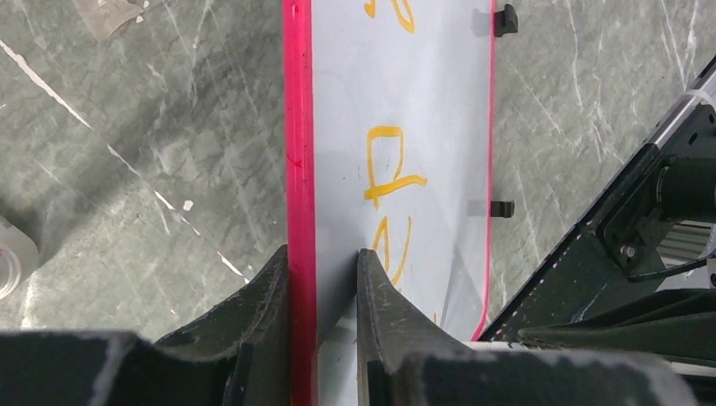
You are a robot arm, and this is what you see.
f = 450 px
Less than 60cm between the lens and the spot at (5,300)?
yes
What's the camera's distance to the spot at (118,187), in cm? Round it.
around 28cm
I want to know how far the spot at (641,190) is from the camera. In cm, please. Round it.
around 45cm
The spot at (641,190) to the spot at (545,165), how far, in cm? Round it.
around 12cm
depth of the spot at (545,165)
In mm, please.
around 413mm
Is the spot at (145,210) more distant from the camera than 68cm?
no
